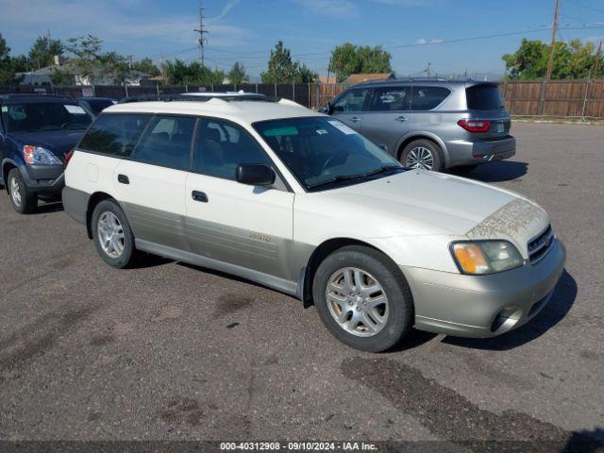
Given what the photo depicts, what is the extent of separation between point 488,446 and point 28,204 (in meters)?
7.05

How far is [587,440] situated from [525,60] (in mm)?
77236

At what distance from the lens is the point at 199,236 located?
421 centimetres

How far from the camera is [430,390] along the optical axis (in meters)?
3.02

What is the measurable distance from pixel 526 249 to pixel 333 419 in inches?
63.7

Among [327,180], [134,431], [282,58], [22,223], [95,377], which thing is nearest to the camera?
[134,431]

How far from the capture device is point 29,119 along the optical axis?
8195mm

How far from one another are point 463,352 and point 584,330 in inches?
38.9

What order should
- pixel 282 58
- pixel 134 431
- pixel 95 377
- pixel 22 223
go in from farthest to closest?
pixel 282 58, pixel 22 223, pixel 95 377, pixel 134 431

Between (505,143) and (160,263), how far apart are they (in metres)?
6.70

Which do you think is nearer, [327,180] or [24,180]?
[327,180]

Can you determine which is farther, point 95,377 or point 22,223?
point 22,223

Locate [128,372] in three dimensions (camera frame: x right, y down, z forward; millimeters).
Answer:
(-1128, 950, 3271)

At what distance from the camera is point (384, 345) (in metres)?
3.31

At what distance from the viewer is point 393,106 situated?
374 inches

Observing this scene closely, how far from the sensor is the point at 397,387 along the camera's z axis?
3.05 meters

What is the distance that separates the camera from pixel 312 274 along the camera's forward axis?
366 cm

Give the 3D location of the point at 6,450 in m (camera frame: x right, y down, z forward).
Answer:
(-1.53, 1.16, 2.60)

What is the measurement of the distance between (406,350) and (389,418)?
0.75 metres

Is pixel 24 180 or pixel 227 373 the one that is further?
pixel 24 180

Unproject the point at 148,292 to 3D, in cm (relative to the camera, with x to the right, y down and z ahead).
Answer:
(-139, 59, 454)

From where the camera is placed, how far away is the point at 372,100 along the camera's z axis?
386 inches

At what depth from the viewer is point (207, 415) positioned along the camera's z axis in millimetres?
2836
